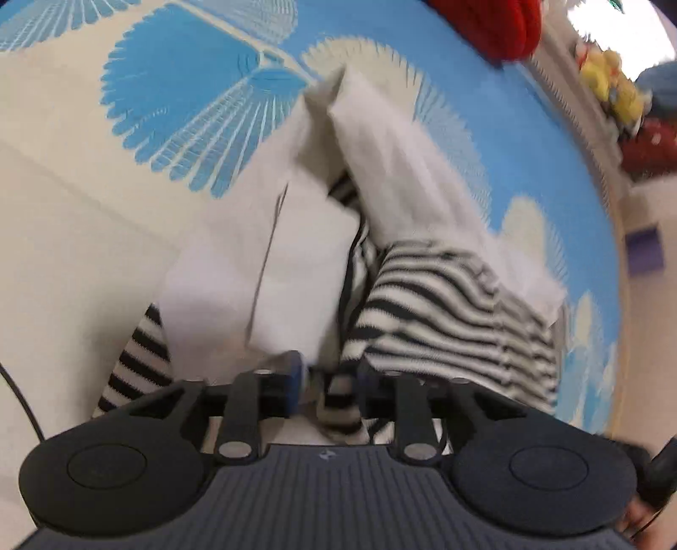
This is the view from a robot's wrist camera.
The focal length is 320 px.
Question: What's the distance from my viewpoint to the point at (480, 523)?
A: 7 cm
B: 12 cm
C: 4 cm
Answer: C

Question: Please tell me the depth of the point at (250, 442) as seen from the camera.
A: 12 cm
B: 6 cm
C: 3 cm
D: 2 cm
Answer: B

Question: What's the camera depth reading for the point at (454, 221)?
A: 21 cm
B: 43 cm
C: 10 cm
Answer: A

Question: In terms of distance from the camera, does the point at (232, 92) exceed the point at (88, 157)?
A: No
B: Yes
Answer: B

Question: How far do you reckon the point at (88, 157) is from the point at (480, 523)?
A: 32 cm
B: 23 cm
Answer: B

